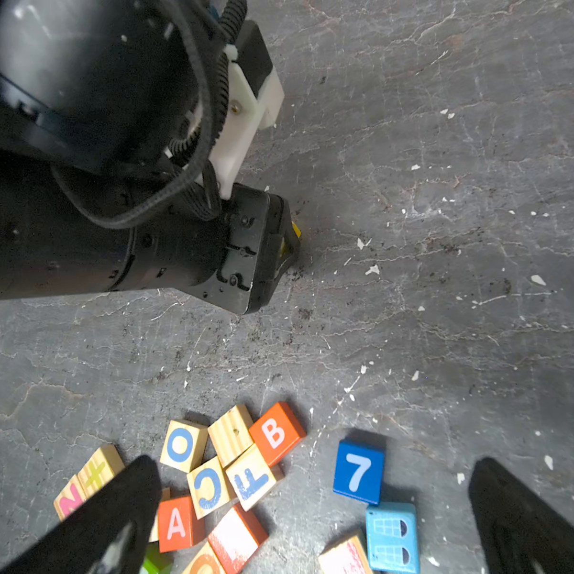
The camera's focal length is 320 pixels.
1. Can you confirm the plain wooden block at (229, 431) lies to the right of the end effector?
No.
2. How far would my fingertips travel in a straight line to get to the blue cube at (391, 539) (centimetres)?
Approx. 13cm.
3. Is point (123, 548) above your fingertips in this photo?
No.
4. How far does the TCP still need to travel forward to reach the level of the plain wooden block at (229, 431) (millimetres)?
Approx. 107mm.
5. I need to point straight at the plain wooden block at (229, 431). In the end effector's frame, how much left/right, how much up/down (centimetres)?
Left: 7cm and down: 11cm.
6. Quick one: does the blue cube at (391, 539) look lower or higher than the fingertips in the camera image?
Lower.
